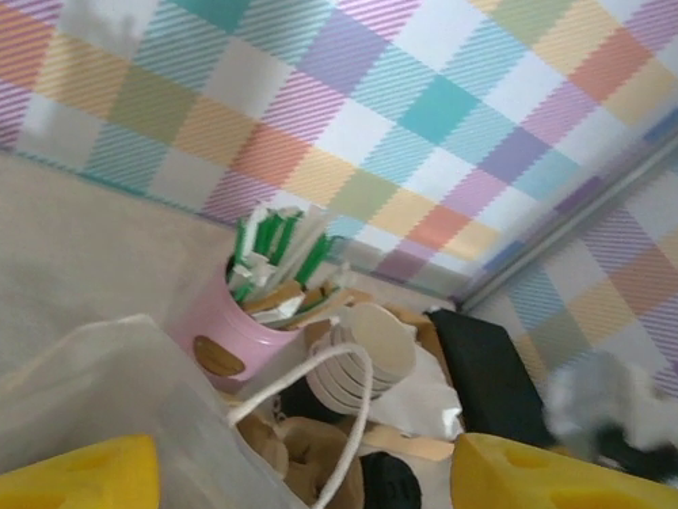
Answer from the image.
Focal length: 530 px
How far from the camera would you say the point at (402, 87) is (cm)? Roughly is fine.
Close to 72 centimeters.
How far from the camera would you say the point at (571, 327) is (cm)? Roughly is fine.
Close to 96 centimeters.
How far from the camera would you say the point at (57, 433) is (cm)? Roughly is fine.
Close to 30 centimeters.
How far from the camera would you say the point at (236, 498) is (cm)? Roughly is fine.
Close to 28 centimeters.
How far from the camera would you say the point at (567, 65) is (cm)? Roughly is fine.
Close to 76 centimeters.
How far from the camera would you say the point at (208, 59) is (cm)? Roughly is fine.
Close to 63 centimeters.
